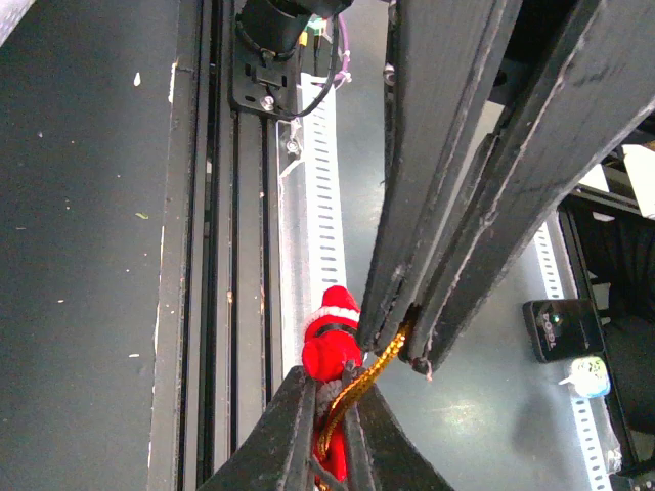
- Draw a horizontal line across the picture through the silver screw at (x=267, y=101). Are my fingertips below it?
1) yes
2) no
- 1
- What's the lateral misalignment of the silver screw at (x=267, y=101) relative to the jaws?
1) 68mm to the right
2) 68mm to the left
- 2
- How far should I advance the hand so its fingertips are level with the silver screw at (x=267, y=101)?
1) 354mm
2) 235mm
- 1
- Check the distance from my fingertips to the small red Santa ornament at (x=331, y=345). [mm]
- 11mm
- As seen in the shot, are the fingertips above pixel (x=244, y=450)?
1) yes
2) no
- 1
